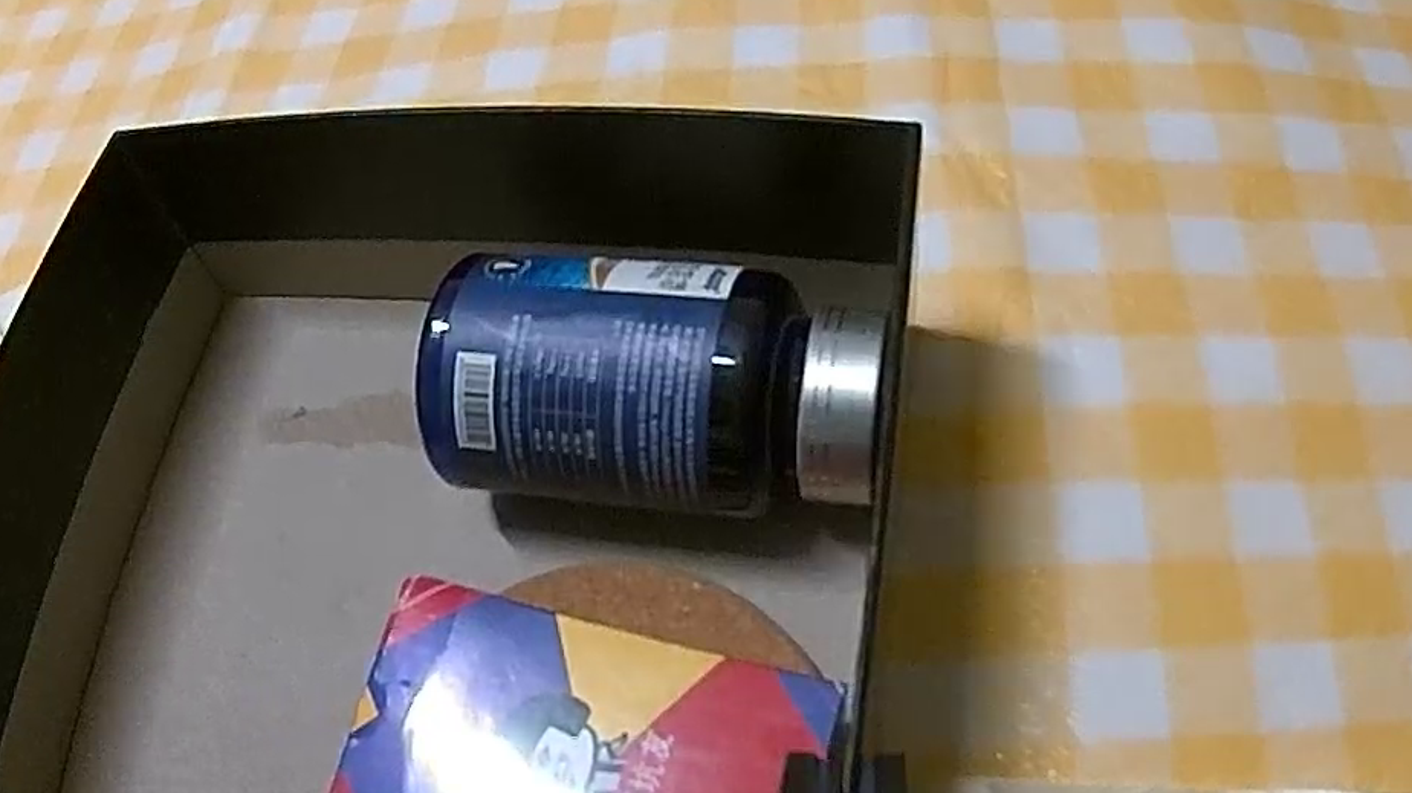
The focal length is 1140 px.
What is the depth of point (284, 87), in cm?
33.4
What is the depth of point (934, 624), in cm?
24.3
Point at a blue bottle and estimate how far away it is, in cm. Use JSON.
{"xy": [601, 396], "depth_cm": 21.4}
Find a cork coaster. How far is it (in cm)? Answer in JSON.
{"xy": [677, 602], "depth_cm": 23.7}
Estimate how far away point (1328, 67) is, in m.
0.319
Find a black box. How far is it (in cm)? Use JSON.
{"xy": [66, 388], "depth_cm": 22.4}
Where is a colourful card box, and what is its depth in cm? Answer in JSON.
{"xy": [555, 755], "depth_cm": 20.0}
